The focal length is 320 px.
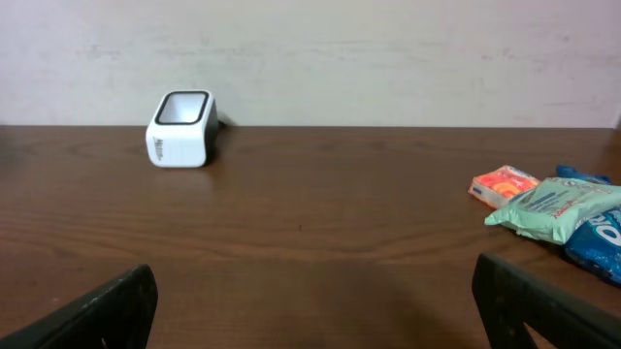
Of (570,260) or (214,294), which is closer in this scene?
(214,294)

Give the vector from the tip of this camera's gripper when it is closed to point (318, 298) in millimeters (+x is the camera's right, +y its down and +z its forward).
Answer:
(10, 79, 191)

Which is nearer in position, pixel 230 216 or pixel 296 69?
pixel 230 216

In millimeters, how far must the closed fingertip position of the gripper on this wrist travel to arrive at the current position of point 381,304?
212

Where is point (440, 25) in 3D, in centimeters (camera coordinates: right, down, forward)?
(22.1, -24.6, 52.1)

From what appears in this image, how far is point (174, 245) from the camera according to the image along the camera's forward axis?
1.134 feet

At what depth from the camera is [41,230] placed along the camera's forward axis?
1.213 ft

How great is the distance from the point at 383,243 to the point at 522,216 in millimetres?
155

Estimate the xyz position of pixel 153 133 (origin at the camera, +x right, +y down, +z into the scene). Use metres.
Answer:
(-0.227, -0.059, 0.463)

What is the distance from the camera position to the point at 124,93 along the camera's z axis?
604 mm

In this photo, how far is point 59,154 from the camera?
536 millimetres

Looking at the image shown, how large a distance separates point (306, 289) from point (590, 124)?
25.71 inches

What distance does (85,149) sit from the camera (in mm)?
549

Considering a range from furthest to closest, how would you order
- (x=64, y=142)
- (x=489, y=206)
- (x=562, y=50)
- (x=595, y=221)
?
(x=64, y=142) → (x=562, y=50) → (x=489, y=206) → (x=595, y=221)

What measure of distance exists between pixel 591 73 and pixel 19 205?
0.92 meters

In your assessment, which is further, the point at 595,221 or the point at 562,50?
the point at 562,50

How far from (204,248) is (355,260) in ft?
0.53

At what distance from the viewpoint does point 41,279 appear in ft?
1.01

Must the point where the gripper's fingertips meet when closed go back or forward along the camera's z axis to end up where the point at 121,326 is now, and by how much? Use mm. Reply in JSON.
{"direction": "back", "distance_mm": 17}

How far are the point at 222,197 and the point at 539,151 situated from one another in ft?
1.69

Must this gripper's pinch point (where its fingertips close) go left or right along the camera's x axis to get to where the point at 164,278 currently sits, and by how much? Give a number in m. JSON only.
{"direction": "left", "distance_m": 0.140}

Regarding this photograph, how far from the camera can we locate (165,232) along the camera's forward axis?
0.36 m

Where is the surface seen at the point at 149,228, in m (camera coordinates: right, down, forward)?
(-0.186, 0.065, 0.370)

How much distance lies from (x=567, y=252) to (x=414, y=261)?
6.00 inches

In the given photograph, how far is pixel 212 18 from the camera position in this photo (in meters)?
0.53

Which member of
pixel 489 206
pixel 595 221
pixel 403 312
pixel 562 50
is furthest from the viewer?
pixel 562 50

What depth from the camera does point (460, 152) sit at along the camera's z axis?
0.52 m
